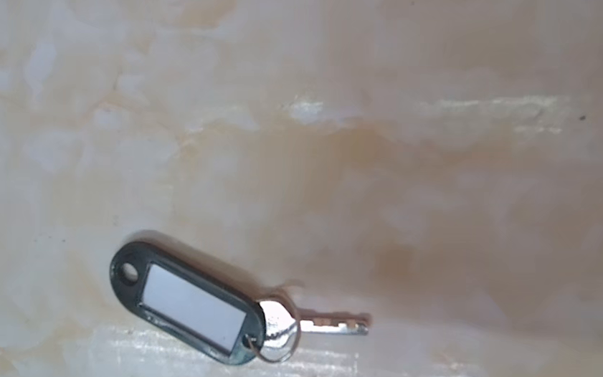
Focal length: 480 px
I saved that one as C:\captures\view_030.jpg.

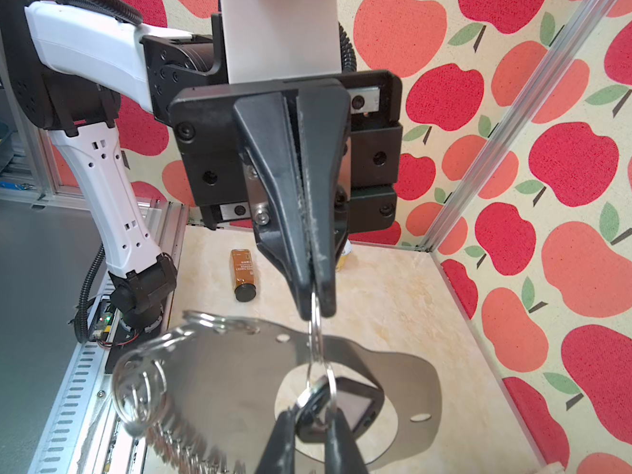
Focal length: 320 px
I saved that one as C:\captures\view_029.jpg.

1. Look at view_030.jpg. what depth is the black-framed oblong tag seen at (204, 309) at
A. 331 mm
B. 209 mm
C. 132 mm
C
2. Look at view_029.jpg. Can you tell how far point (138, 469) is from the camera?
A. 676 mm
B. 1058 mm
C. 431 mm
C
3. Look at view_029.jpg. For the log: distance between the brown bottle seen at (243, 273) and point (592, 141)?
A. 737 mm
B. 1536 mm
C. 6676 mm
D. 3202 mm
A
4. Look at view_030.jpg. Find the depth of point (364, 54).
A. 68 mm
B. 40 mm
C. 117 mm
C
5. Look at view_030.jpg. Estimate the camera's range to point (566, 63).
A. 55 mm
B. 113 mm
B
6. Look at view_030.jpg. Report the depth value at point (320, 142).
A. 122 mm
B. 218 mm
A
